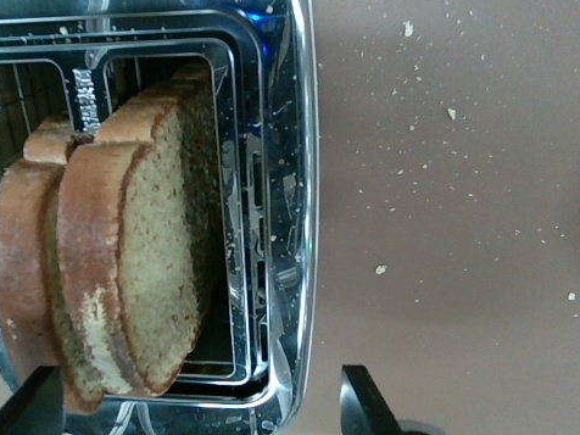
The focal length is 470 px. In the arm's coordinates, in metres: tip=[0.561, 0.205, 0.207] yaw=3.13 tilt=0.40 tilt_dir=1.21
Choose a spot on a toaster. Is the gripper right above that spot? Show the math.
Toaster: pixel (278, 81)
Spot straight below the gripper: (257, 153)
Offset right in the image: about 0.022 m
Offset up in the image: about 0.094 m
Image right, in the arm's axes = (cos(yaw), sin(yaw)) = (cos(3.13), sin(3.13)) = (-1.000, 0.012)
Image up, in the arm's axes = (-sin(yaw), cos(yaw)) = (-0.012, -1.000)
Move = offset right * image right + offset up * image up = 0.022 * (-1.000, 0.012) + 0.094 * (-0.012, -1.000) = (-0.023, -0.094) m
Goal = tip + move = (0.561, 0.205) + (-0.023, -0.094) = (0.538, 0.111) m
Distance to move = sqrt((-0.023)^2 + (-0.094)^2) = 0.097 m
Lined up (within 0.02 m)? 0.097 >= 0.02, so no
